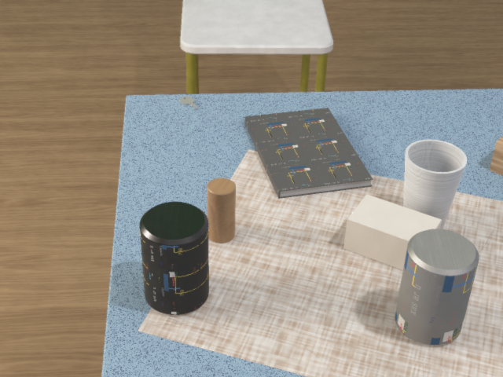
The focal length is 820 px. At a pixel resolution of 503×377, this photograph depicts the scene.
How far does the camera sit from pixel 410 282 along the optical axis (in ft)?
2.812

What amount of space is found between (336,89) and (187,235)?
2.272 metres

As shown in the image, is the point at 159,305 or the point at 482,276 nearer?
the point at 159,305

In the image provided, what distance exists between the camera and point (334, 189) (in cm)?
111.6

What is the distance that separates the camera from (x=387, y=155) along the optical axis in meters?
1.191

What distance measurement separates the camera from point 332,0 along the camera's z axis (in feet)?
12.213

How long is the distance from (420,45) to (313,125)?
2.279 meters

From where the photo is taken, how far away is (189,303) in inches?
35.75

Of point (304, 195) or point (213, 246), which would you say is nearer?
point (213, 246)

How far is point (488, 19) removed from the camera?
3.599 m

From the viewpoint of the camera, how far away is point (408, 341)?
895 millimetres

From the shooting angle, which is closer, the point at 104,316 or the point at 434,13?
the point at 104,316

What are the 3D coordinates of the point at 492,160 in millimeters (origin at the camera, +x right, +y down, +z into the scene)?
(340, -39, 1156)

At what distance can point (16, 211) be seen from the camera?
2415 mm

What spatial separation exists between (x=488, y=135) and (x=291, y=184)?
1.130ft

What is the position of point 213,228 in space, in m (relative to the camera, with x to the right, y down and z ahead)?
(-0.047, 0.050, 1.009)

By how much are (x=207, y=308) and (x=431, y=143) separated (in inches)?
13.81
